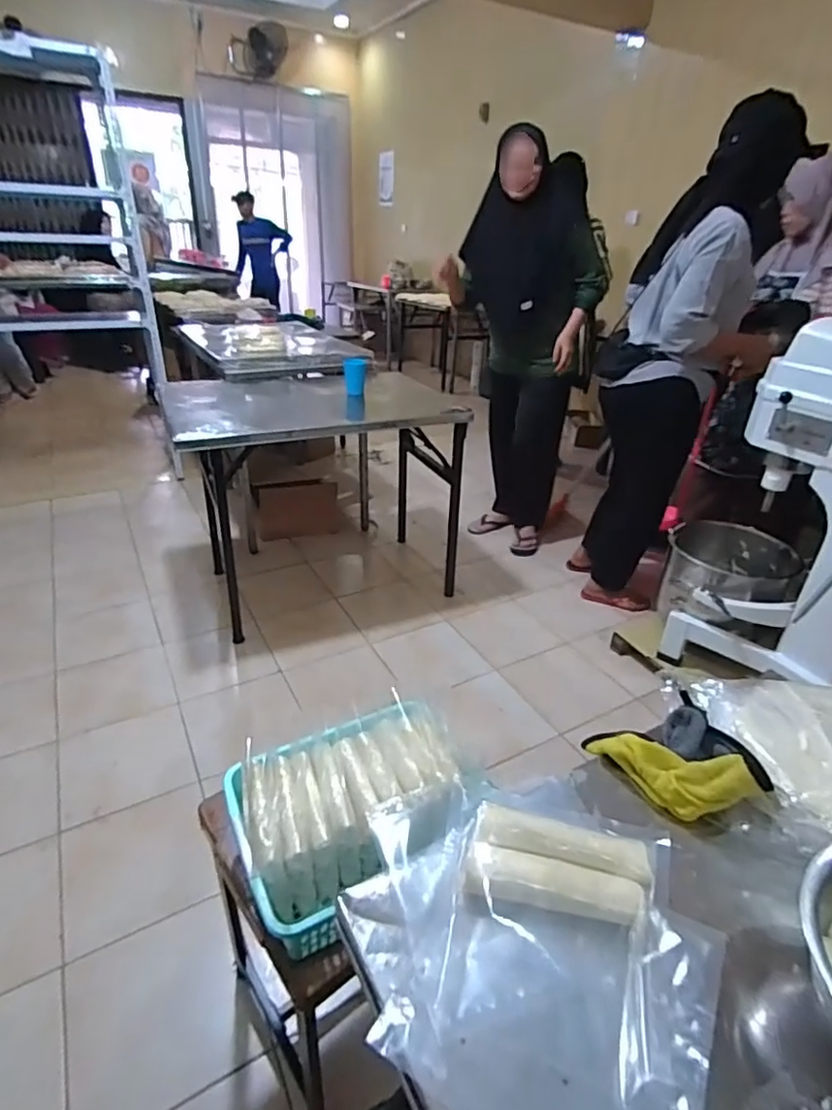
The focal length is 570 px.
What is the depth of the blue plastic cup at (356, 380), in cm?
188.7
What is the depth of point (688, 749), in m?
0.54
